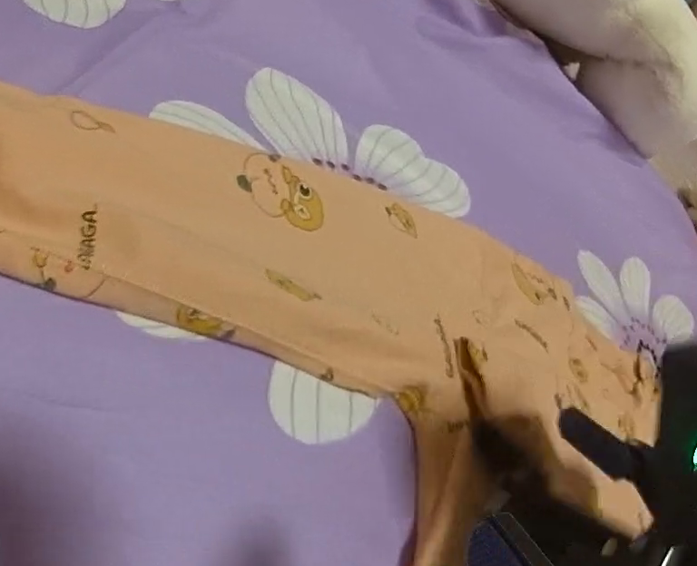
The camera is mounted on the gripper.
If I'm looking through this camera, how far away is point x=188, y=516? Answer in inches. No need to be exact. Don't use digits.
Six inches.
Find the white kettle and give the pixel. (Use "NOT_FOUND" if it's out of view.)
NOT_FOUND
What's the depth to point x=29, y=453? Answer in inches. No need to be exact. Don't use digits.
Six inches.
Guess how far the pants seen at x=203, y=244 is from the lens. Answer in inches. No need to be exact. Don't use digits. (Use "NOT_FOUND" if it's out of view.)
Nine inches.
